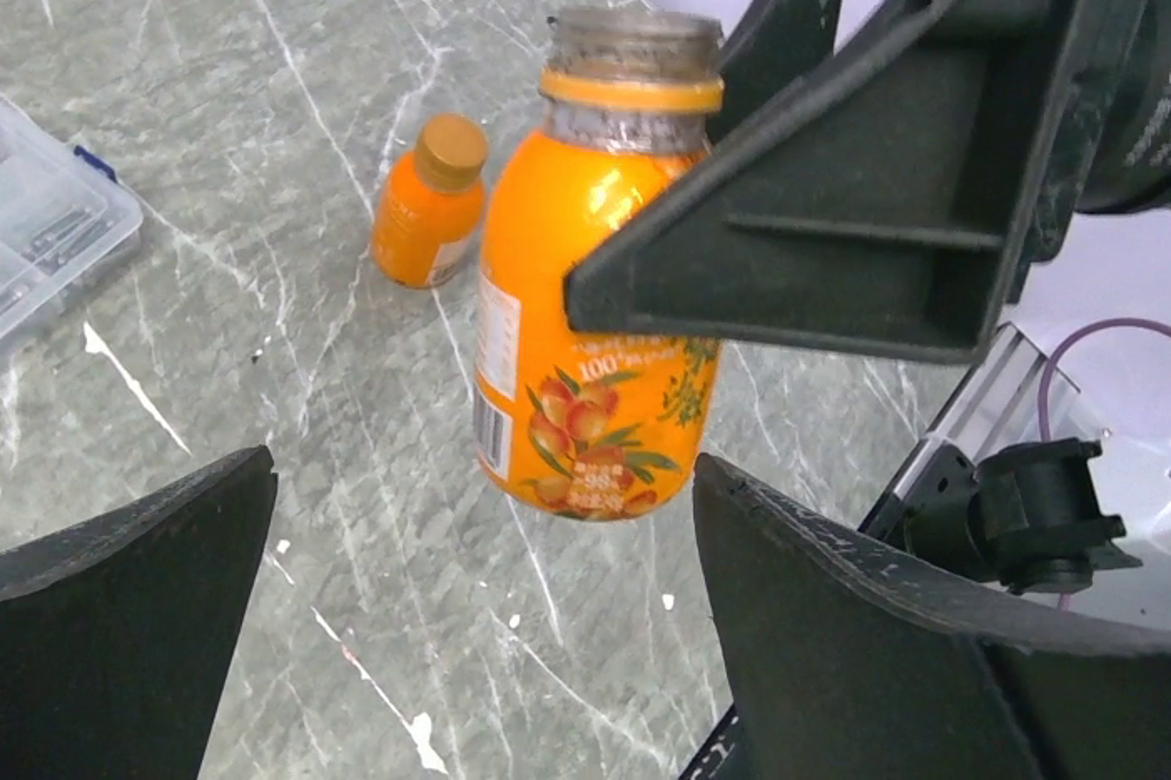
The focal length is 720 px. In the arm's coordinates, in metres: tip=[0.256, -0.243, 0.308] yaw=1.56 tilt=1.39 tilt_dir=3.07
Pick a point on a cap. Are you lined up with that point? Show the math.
Cap: at (451, 149)
Going straight down, the gripper lands at: (329, 654)
Offset right in the image ~ 0.022 m
Offset up in the image ~ 0.255 m
Image right, in the arm's axes = (cos(yaw), sin(yaw)) = (cos(1.56), sin(1.56)) = (0.011, 1.000)
Image up, in the arm's axes = (-sin(yaw), cos(yaw)) = (-1.000, 0.011)
Move = offset right * image right + offset up * image up = 0.022 * (0.011, 1.000) + 0.255 * (-1.000, 0.011) = (-0.255, 0.025) m
New position = tip + move = (0.256, -0.243) + (-0.255, 0.025) = (0.001, -0.218) m
Length of the move = sqrt((-0.255)**2 + 0.025**2) = 0.256 m
Lined up (within 0.02 m)? 0.256 >= 0.02, so no
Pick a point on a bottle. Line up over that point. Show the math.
Bottle: at (431, 199)
Going straight down, the gripper lands at: (329, 654)
Offset right in the image ~ 0.018 m
Offset up in the image ~ 0.243 m
Image right, in the arm's axes = (cos(yaw), sin(yaw)) = (cos(1.56), sin(1.56)) = (0.011, 1.000)
Image up, in the arm's axes = (-sin(yaw), cos(yaw)) = (-1.000, 0.011)
Move = offset right * image right + offset up * image up = 0.018 * (0.011, 1.000) + 0.243 * (-1.000, 0.011) = (-0.243, 0.021) m
New position = tip + move = (0.256, -0.243) + (-0.243, 0.021) = (0.013, -0.222) m
Length of the move = sqrt((-0.243)**2 + 0.021**2) = 0.244 m
Lined up to begin with (within 0.02 m)? 0.244 >= 0.02, so no
